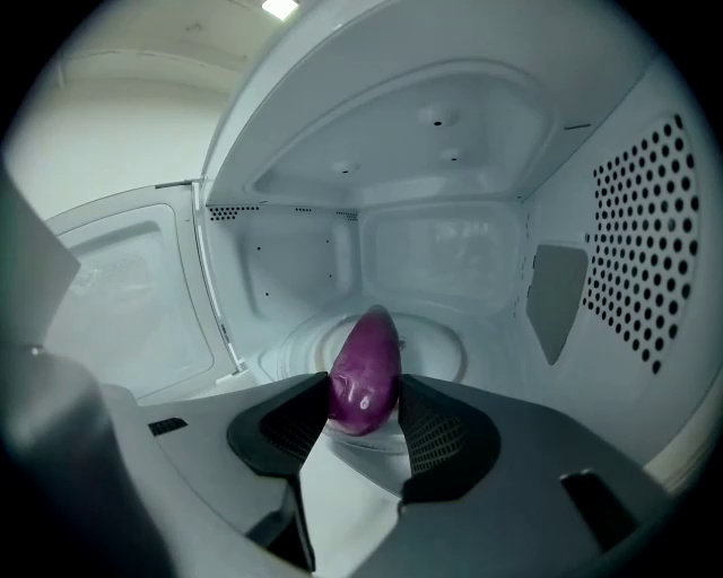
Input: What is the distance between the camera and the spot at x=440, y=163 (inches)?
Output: 5.8 inches
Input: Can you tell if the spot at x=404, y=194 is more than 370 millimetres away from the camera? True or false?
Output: False
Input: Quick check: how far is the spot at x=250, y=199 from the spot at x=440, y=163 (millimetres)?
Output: 205 millimetres
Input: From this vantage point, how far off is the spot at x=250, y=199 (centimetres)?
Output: 15.0 centimetres
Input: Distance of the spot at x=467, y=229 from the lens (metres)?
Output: 0.220 metres
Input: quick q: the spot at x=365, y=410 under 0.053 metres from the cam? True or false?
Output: False
